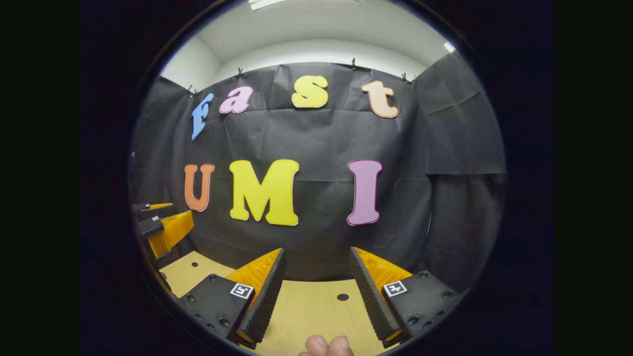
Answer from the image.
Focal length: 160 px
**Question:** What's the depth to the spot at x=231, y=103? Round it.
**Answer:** It's roughly 68 centimeters from the lens.

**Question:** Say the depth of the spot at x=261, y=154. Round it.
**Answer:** Roughly 68 centimeters.

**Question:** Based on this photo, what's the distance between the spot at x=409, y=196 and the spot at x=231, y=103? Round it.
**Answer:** About 109 centimeters.

